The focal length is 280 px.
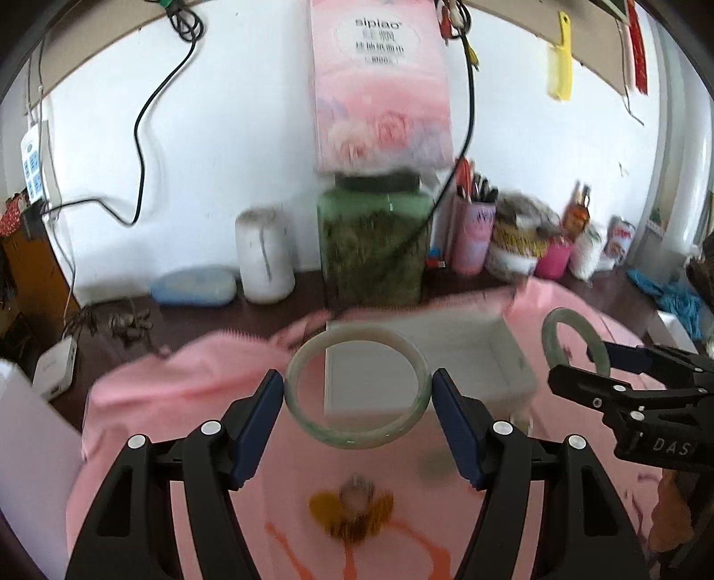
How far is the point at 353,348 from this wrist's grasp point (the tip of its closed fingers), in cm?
15.6

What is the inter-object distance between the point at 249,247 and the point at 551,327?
315 millimetres

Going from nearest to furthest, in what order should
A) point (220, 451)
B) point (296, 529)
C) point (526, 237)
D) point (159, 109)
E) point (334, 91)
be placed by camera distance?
1. point (220, 451)
2. point (296, 529)
3. point (334, 91)
4. point (159, 109)
5. point (526, 237)

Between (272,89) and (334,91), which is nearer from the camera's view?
(334,91)

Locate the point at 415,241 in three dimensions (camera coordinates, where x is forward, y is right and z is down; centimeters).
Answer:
(26.2, 5.6, -6.2)

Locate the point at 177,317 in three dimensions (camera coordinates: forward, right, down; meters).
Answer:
(0.336, -0.260, 0.020)

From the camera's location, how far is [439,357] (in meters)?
0.280

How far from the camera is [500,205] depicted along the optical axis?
0.381m

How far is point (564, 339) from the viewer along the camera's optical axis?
0.951 feet

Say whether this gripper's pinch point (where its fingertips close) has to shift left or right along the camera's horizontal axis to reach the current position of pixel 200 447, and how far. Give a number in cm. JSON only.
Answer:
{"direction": "left", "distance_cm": 4.3}

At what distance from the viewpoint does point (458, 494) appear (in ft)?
0.550

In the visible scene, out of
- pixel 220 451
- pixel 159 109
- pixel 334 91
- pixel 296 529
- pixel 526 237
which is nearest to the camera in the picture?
pixel 220 451

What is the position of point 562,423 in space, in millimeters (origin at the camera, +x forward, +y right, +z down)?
(201, 207, 121)

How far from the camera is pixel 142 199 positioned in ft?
0.940

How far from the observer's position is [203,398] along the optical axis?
23.2 cm

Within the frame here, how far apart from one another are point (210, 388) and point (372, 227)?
0.219 metres

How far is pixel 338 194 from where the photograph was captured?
246 millimetres

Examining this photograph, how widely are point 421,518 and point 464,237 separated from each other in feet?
1.154

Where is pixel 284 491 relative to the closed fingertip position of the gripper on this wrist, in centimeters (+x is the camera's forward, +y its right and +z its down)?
(4.1, -5.7, 11.1)

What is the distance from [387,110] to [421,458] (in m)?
0.298

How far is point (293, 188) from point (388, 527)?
1.255 feet

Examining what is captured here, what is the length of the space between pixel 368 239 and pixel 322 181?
14.1 centimetres

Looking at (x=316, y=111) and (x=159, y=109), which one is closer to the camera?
(x=316, y=111)

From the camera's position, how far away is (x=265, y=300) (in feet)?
1.156

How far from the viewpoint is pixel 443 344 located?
0.281 m

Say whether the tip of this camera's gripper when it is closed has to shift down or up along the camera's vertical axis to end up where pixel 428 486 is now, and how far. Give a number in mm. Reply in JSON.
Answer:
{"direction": "down", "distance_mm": 108}

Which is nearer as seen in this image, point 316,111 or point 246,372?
point 316,111
